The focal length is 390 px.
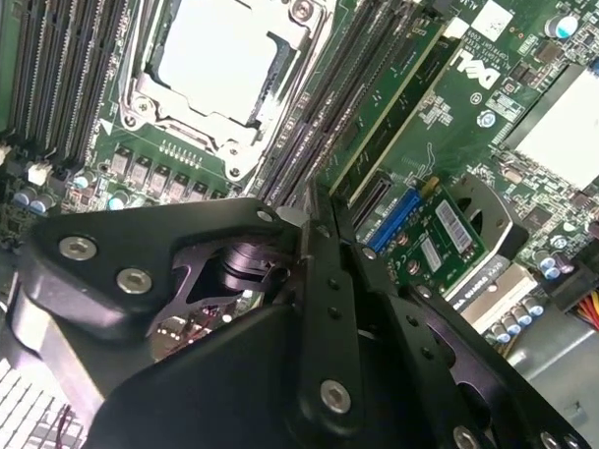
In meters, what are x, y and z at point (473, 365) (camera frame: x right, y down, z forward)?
(0.046, 0.037, 0.102)

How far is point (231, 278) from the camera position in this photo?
4.39 inches

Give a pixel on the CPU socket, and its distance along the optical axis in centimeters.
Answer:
(222, 61), 16.7 centimeters

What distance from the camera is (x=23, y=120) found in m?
0.187

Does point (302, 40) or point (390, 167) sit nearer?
point (302, 40)

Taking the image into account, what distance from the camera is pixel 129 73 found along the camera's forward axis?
173 millimetres

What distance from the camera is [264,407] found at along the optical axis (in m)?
0.065

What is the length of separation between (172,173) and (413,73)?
12.6cm

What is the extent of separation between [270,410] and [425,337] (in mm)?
45

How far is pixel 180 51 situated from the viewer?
16.5 cm

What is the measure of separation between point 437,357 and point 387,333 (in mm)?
12

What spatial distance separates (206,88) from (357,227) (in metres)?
0.104

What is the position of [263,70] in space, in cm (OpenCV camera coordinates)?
(-1.6, -6.7, 16.9)

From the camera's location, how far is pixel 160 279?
76mm

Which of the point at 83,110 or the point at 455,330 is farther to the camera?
the point at 83,110

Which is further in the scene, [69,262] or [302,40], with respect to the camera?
[302,40]

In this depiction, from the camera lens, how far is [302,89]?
177 millimetres

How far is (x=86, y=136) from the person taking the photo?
18.9 cm
